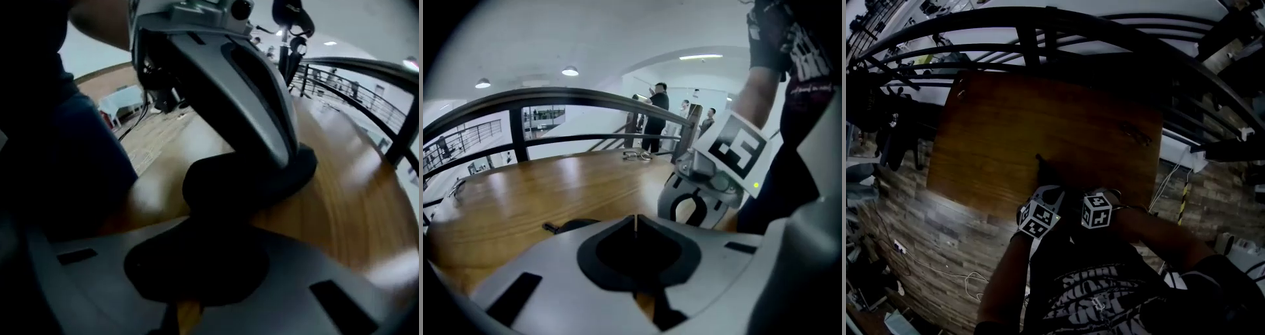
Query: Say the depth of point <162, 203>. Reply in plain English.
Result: The depth is 0.14 m.
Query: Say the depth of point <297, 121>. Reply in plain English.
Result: The depth is 0.27 m.
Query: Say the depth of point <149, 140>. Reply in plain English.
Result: The depth is 1.69 m.
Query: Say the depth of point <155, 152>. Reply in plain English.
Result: The depth is 1.44 m.
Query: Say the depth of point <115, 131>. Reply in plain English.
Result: The depth is 2.13 m.
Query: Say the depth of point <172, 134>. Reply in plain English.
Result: The depth is 1.74 m.
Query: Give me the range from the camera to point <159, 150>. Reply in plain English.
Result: That's 1.48 m.
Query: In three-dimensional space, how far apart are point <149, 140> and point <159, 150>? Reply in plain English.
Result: About 0.41 m apart.
